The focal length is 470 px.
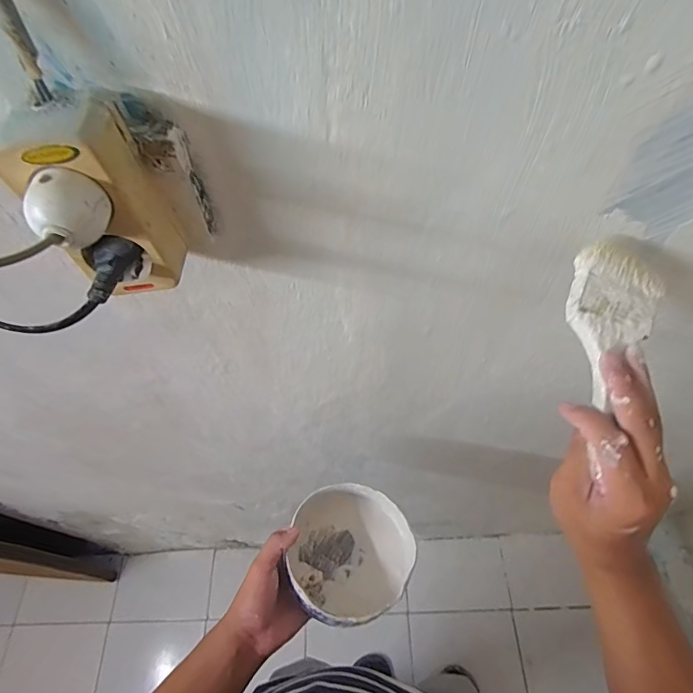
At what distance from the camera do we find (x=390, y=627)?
134.9 centimetres

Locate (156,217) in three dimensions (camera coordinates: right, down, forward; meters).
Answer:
(-0.110, -0.075, 0.269)

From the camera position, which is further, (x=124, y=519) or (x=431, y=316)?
(x=124, y=519)

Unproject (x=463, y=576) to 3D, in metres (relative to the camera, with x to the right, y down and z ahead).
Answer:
(0.350, 0.688, 1.403)

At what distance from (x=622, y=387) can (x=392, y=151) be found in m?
0.220

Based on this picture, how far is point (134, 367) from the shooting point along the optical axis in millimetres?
495

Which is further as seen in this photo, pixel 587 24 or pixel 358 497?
pixel 358 497

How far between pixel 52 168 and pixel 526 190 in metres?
0.279

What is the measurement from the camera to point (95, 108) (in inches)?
8.91

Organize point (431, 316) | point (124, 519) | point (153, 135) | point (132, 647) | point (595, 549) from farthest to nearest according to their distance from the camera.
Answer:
point (132, 647) → point (124, 519) → point (431, 316) → point (595, 549) → point (153, 135)

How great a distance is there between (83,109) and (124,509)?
1013 millimetres

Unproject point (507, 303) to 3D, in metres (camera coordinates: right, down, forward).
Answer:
(0.146, -0.039, 0.425)

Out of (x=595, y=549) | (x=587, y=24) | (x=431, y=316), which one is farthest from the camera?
(x=431, y=316)

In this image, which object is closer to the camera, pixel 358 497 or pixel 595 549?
pixel 595 549

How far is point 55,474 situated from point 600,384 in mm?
930

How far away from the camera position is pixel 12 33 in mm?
205

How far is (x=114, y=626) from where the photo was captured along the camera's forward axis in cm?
136.9

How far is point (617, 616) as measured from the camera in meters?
0.345

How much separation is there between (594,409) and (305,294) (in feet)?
0.787

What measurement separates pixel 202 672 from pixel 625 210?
0.551 m

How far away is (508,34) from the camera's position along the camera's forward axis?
0.762ft

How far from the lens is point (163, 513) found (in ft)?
3.468

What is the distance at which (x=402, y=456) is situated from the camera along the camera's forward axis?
2.646 feet
